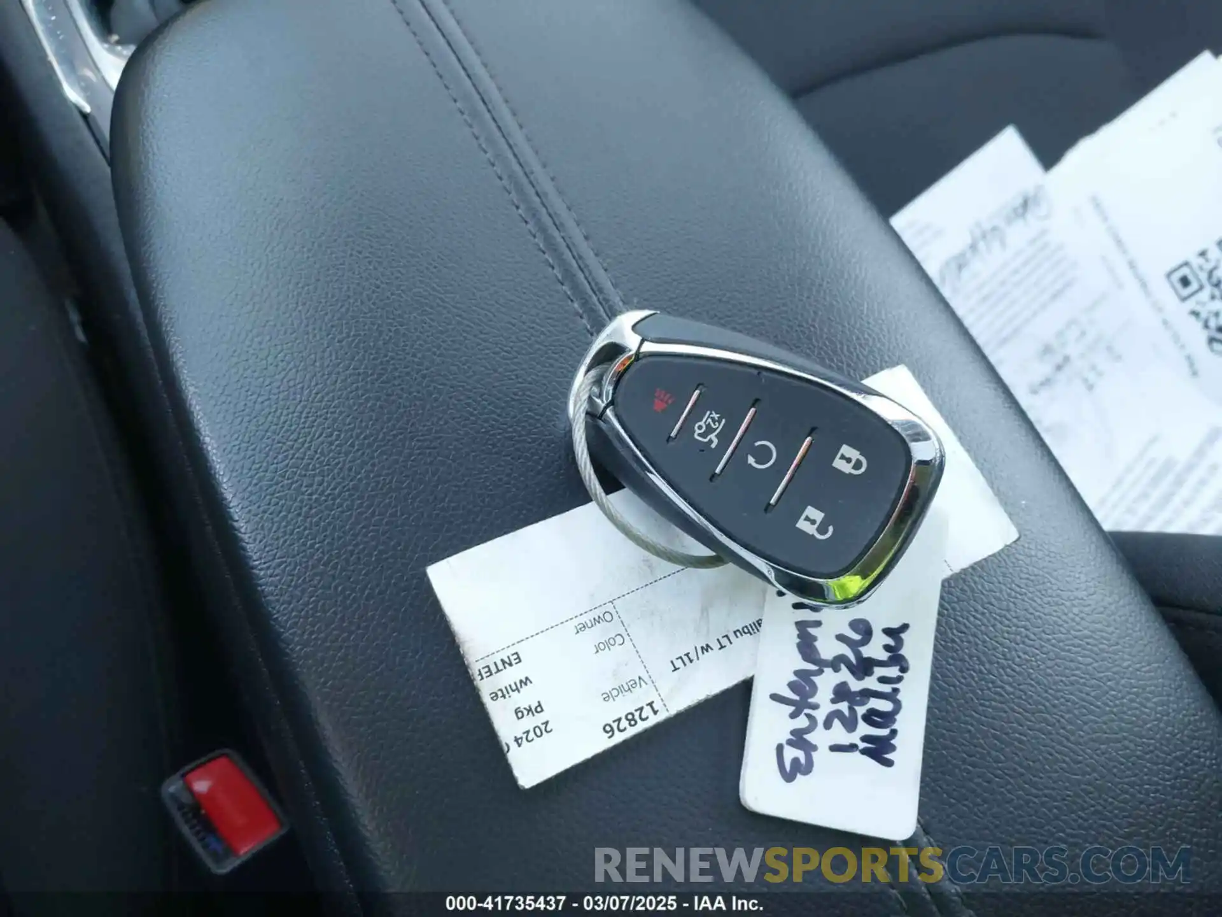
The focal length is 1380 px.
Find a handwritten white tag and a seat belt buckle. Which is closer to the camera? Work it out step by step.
Handwritten white tag: pixel (847, 702), depth ~ 31.5 cm
Seat belt buckle: pixel (223, 810), depth ~ 36.1 cm
Comparison: 31.5 < 36.1
Closer to the camera: handwritten white tag
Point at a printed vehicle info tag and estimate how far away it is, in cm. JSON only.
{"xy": [638, 616], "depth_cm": 31.7}
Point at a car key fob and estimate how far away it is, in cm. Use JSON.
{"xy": [760, 451], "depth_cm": 30.7}
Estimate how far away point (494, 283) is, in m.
0.34
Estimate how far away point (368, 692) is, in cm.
30.5
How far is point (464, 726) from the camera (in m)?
0.30
